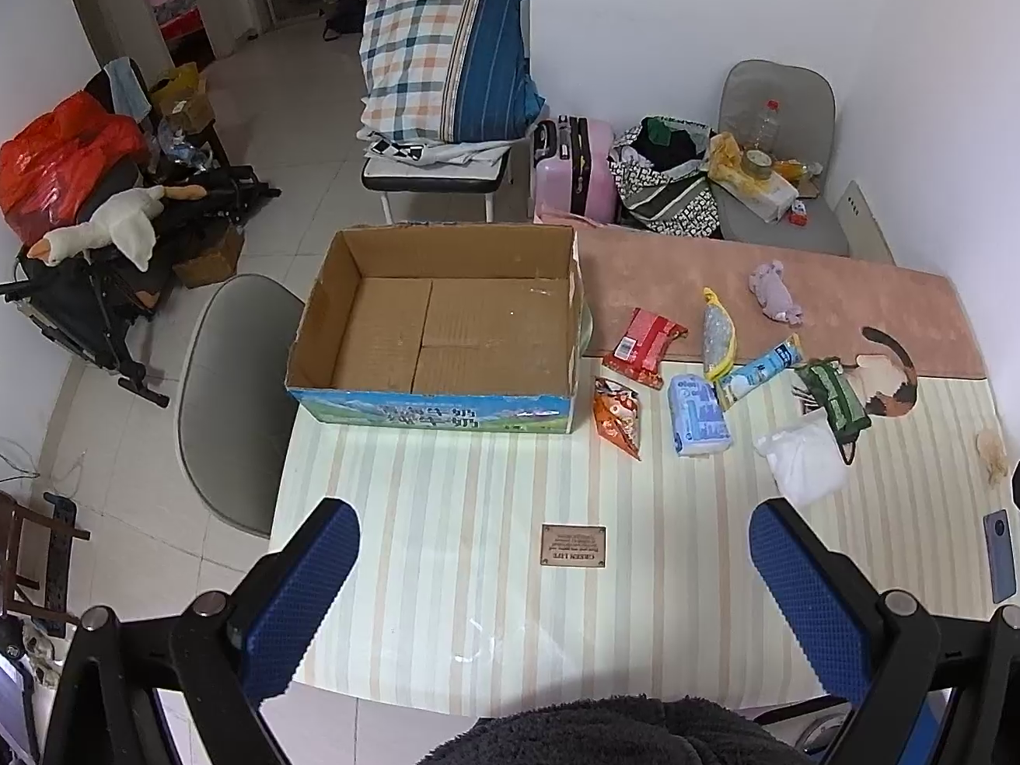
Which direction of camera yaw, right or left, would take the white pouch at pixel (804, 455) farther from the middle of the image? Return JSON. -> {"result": "left"}
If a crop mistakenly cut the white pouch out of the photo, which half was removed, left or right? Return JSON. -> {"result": "right"}
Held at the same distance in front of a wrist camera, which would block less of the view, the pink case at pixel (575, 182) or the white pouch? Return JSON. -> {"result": "the white pouch"}
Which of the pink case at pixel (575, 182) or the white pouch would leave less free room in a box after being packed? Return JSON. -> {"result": "the pink case"}
